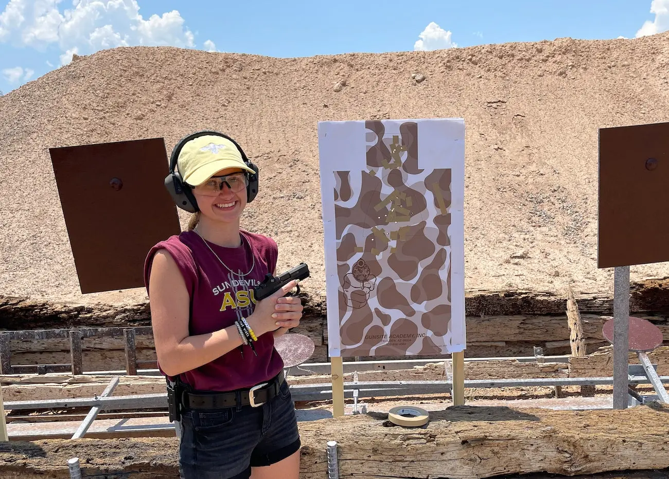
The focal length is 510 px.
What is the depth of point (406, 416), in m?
2.746
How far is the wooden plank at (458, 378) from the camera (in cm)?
357.0
